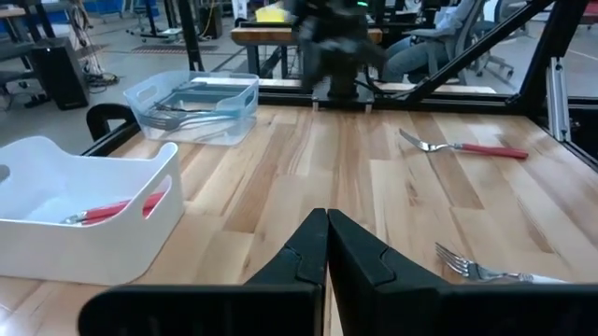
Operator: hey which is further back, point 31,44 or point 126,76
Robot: Point 126,76
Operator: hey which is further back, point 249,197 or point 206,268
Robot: Point 249,197
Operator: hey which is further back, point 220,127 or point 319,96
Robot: Point 319,96
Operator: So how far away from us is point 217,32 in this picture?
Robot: About 5.234m
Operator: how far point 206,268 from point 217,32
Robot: About 5.705m
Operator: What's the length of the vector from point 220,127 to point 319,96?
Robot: About 0.233m
